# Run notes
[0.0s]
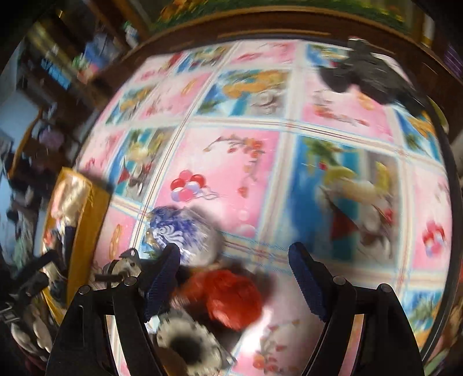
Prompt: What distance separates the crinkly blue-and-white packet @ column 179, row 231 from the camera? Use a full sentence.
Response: The estimated depth of the crinkly blue-and-white packet @ column 179, row 231 from the camera is 17.6 centimetres.

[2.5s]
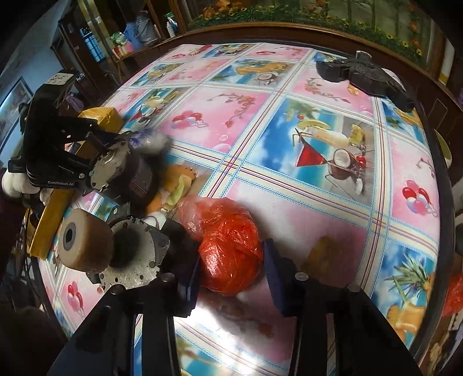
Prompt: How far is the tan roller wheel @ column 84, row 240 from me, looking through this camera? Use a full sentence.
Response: The depth of the tan roller wheel @ column 84, row 240 is 6.9 centimetres.

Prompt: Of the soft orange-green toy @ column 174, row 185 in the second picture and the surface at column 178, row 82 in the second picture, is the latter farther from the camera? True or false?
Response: true

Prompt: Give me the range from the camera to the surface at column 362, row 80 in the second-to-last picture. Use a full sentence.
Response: The picture puts the surface at column 362, row 80 in the second-to-last picture at a depth of 18.0 centimetres.

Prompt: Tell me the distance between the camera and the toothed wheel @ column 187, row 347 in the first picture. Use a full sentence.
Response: The toothed wheel @ column 187, row 347 in the first picture lies at roughly 10.1 centimetres from the camera.

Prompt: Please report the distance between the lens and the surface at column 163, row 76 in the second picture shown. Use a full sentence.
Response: Relative to the camera, the surface at column 163, row 76 in the second picture shown sits at a depth of 30.5 centimetres.

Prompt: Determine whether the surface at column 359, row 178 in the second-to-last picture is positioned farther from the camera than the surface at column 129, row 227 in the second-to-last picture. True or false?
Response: false

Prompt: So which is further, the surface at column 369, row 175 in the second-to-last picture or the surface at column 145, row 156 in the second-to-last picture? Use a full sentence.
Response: Between the surface at column 369, row 175 in the second-to-last picture and the surface at column 145, row 156 in the second-to-last picture, the one lying at greater depth is the surface at column 145, row 156 in the second-to-last picture.

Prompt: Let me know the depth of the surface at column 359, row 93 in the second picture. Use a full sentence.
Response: The distance between the camera and the surface at column 359, row 93 in the second picture comes out to 17.6 centimetres.

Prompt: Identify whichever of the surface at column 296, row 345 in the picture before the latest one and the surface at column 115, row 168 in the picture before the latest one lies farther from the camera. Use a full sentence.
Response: Of the surface at column 296, row 345 in the picture before the latest one and the surface at column 115, row 168 in the picture before the latest one, the more distant from the viewpoint is the surface at column 115, row 168 in the picture before the latest one.

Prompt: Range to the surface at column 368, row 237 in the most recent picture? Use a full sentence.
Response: The distance from the camera to the surface at column 368, row 237 in the most recent picture is 9.8 centimetres.

